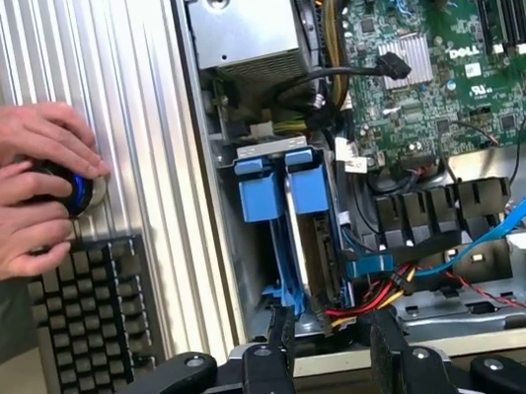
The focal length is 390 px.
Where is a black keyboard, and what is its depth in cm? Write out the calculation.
Location: (94, 305)
Endpoints: (38, 332), (154, 311)
Size in the image = sqrt((154 - 38)^2 + (332 - 311)^2) = 118 px
Actual size: about 12.3 cm
Depth = focal length * actual size / size in the image = 390 * 12.3 / 118 = 40.7 cm
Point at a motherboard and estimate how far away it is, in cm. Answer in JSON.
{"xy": [492, 37], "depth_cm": 34.7}
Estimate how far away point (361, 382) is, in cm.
22.9
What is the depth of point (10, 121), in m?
0.37
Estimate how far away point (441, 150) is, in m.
0.34
